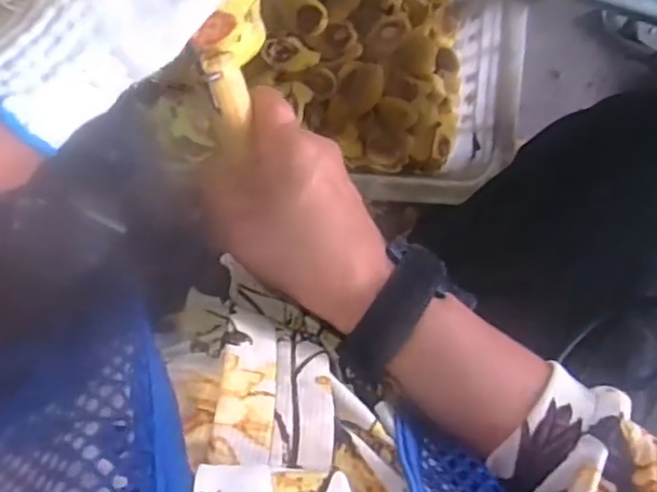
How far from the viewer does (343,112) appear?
52.8cm

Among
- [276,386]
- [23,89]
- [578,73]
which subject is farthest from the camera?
[578,73]

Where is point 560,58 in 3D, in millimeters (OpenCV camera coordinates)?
(284, -231, 784)

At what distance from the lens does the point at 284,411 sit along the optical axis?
0.259 metres

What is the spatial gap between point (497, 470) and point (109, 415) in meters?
0.165

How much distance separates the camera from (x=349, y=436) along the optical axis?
26.3 cm

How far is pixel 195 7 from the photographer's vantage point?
24.6 cm

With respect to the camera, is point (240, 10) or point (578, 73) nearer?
point (240, 10)

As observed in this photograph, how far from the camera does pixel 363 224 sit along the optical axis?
299mm

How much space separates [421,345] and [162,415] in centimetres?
11.5

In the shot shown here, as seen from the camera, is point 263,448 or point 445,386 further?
point 445,386

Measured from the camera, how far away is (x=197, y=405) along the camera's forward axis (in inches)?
9.82

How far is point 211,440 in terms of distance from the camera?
0.238 meters

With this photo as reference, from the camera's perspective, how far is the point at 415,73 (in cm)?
55.0

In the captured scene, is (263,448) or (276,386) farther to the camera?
(276,386)

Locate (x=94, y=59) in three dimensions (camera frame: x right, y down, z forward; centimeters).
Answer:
(-8.6, -6.9, 23.7)

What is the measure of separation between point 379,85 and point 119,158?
0.297 m

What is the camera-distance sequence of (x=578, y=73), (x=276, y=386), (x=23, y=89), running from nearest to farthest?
(x=23, y=89), (x=276, y=386), (x=578, y=73)

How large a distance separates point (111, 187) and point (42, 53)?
0.232 ft

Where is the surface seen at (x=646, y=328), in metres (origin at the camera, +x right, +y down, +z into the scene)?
(0.188, 0.048, 0.386)

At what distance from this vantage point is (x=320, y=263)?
288 mm

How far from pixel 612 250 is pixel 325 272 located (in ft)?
0.664

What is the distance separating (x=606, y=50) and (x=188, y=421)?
2.390ft
